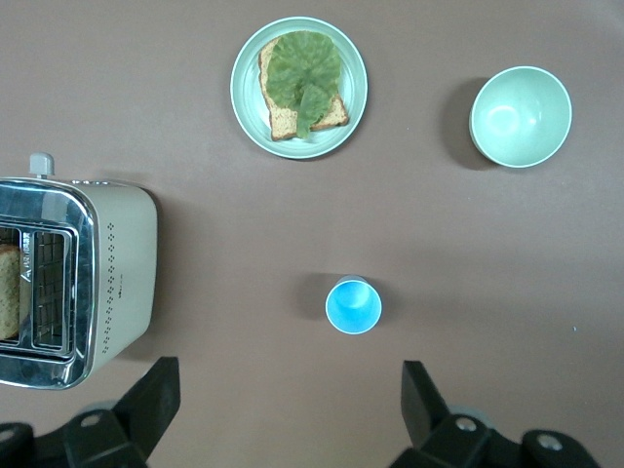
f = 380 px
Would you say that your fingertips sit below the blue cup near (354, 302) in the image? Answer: Yes.
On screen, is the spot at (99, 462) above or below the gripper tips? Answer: In the image, the spot at (99, 462) is below the gripper tips.
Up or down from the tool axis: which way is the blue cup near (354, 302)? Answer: In the end effector's frame, the vertical direction toward the blue cup near (354, 302) is down.
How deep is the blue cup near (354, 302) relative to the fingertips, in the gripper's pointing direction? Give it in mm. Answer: 422 mm.
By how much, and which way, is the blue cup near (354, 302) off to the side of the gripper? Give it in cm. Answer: Roughly 7.1 cm to the right for the blue cup near (354, 302).
